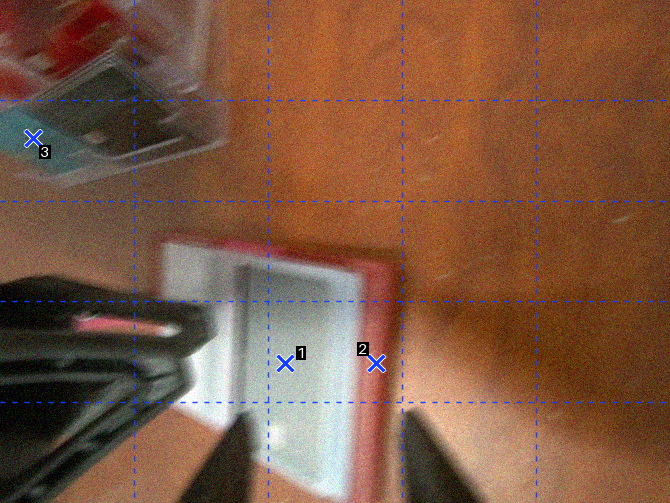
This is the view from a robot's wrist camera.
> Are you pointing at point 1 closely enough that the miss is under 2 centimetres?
no
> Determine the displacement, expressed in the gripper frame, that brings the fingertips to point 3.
left: 19.5 centimetres, up: 4.9 centimetres and forward: 16.7 centimetres
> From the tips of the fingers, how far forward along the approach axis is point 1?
5.2 centimetres
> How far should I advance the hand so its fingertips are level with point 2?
3.6 centimetres
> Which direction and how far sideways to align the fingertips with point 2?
right: 2.2 centimetres
